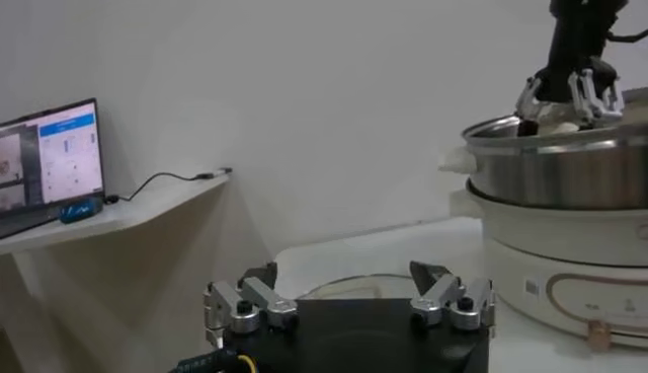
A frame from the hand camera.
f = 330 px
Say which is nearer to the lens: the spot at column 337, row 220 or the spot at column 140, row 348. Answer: spot at column 337, row 220
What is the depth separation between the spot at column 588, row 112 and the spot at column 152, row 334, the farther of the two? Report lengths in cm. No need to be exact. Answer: 62
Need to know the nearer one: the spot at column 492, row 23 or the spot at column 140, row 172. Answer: spot at column 492, row 23
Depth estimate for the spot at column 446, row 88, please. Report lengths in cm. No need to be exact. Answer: 70
